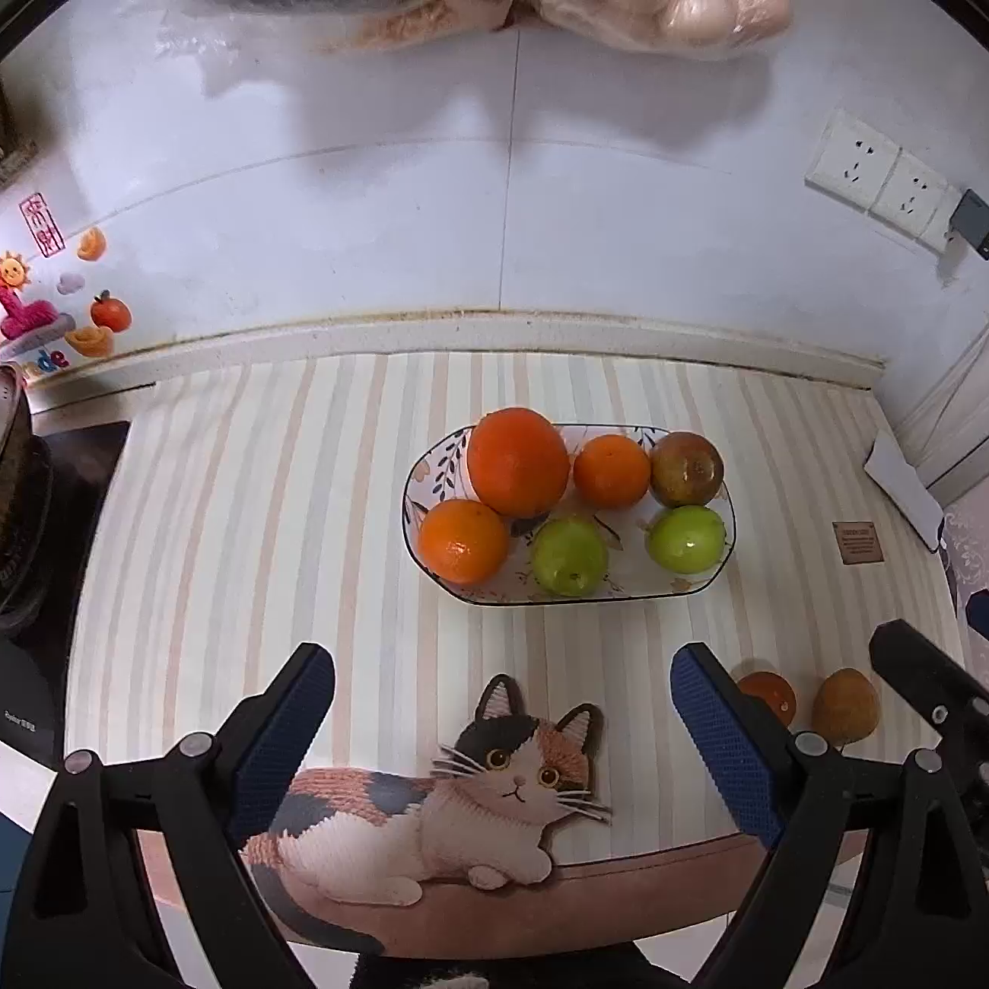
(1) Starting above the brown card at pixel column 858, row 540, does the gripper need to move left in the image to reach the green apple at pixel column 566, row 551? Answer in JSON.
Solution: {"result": "yes"}
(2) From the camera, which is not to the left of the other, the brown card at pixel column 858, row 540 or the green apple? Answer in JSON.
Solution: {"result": "the brown card"}
